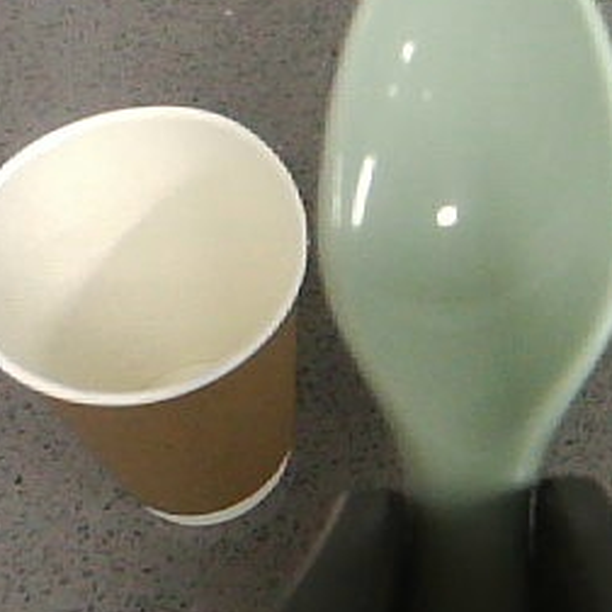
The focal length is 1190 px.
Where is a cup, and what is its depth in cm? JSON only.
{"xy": [132, 256], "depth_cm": 35.8}
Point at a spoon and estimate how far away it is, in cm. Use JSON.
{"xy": [477, 188], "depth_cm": 12.6}
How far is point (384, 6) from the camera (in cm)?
12.5
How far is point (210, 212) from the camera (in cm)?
34.0
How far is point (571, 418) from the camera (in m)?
0.42
